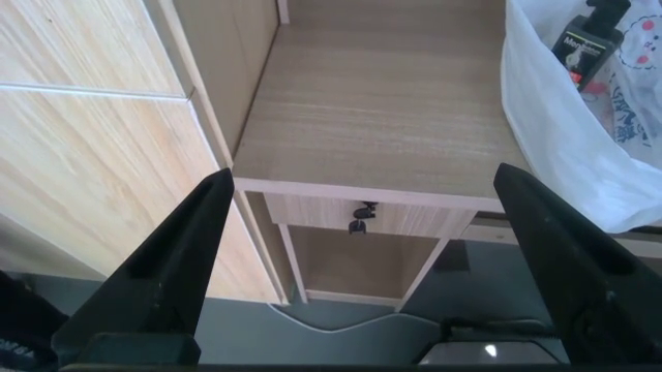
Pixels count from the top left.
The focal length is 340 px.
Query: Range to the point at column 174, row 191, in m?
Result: 0.475 metres.
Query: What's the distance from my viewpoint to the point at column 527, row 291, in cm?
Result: Close to 104.7 centimetres.
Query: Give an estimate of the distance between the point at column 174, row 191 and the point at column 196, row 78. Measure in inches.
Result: Just about 8.1 inches.
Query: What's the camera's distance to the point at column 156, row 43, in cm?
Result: Around 27.6 centimetres.
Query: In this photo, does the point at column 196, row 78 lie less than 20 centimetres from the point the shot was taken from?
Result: No
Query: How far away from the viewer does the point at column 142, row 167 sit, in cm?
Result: Around 43.2 centimetres.
